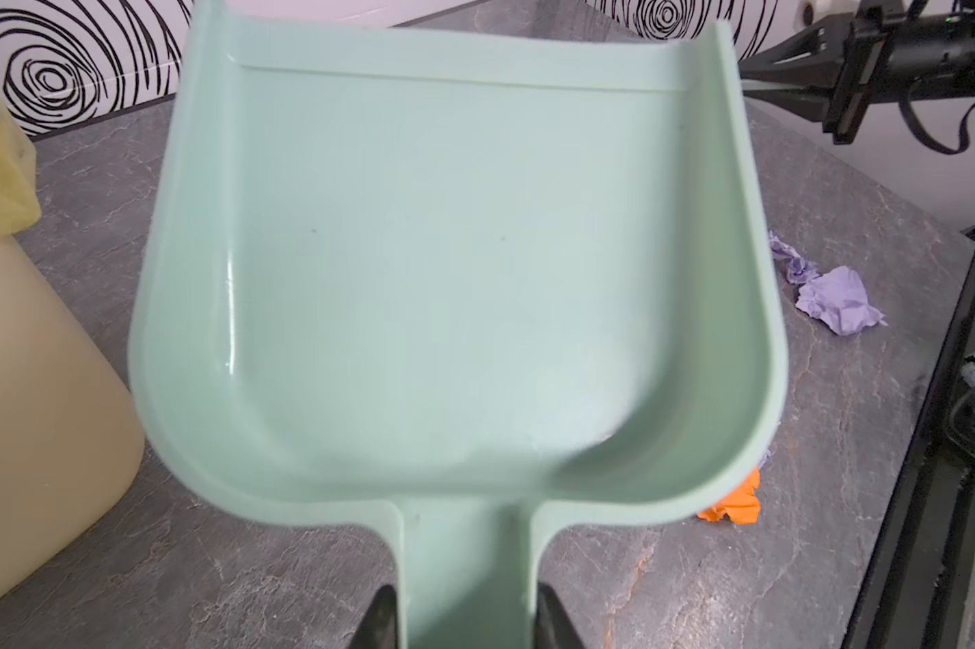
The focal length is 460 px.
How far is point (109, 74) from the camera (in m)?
0.46
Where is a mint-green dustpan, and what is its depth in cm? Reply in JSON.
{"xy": [455, 246], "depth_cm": 12.6}
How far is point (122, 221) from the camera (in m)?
0.38
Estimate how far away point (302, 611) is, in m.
0.26
